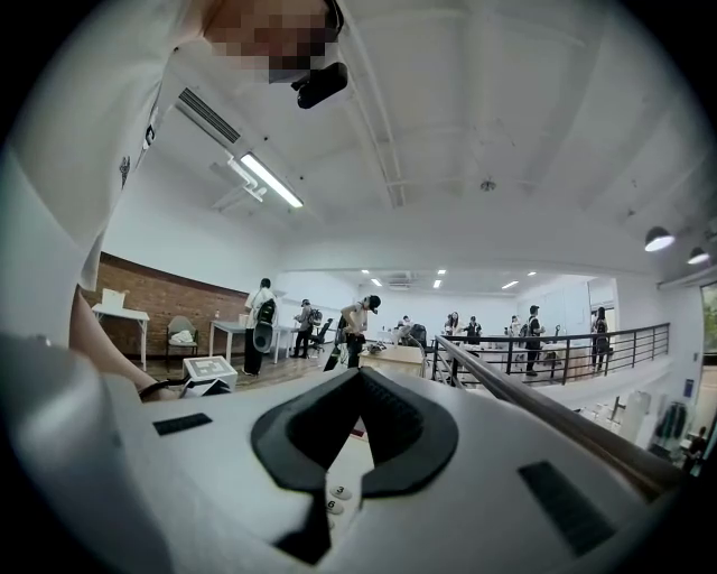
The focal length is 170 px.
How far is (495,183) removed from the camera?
1607 millimetres

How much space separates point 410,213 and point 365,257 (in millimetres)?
1214

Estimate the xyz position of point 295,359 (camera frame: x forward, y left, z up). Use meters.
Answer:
(3.799, 1.642, -1.854)

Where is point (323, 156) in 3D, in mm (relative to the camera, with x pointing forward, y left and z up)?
(2200, 595, 1952)

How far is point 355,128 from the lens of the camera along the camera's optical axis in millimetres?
1650

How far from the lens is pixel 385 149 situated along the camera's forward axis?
6.714 ft

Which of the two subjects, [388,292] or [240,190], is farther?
[388,292]

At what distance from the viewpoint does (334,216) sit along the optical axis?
3598 millimetres

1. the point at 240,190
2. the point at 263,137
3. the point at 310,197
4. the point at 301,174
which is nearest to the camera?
the point at 263,137

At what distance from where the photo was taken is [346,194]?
3.02 meters

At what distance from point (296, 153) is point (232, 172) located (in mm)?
1129

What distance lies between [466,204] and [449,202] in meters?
0.32

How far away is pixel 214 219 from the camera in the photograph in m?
2.47

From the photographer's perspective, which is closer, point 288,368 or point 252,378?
point 252,378

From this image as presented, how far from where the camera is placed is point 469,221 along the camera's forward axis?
2.66 metres

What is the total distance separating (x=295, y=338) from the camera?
4.36m

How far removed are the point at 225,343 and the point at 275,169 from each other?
3393mm

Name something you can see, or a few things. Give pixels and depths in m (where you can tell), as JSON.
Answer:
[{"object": "brick wall", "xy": [151, 299]}, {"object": "lit ceiling tube", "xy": [272, 181], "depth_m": 1.966}]
